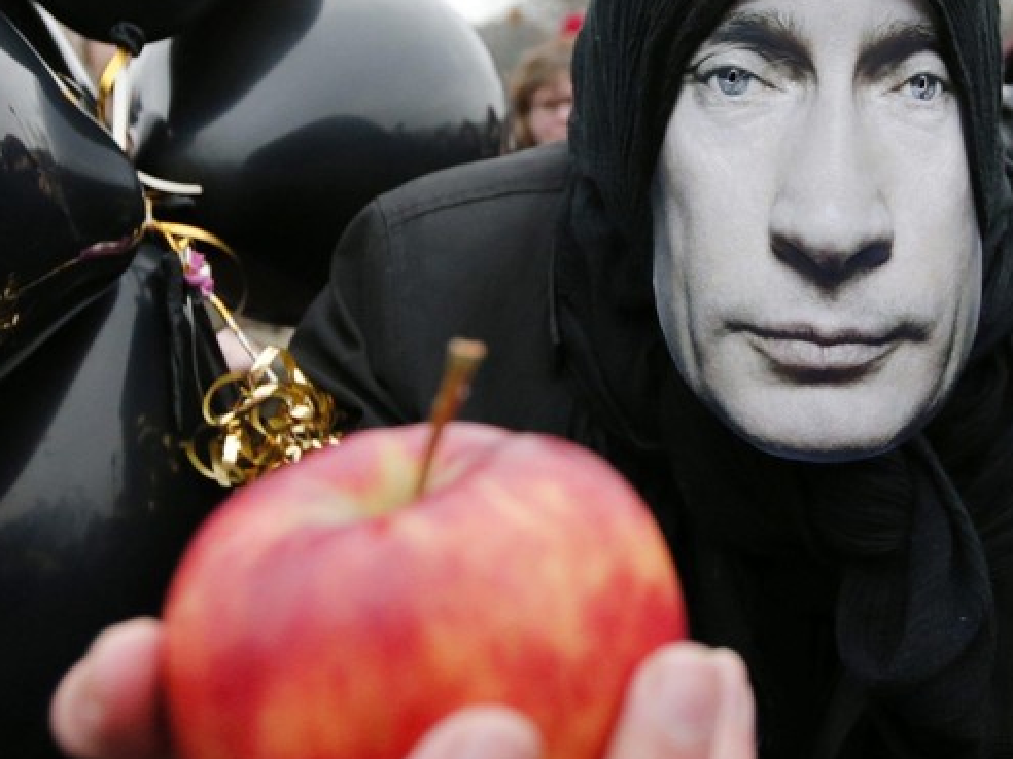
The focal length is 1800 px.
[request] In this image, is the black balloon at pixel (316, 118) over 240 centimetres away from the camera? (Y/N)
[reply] N
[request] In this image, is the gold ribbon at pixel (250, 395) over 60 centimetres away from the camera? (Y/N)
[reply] Y
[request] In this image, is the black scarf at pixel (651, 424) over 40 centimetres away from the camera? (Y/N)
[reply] Y
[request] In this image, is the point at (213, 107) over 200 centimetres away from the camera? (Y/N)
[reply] N
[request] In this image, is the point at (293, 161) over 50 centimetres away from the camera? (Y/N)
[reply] Y
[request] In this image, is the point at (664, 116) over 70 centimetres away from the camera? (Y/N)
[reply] Y
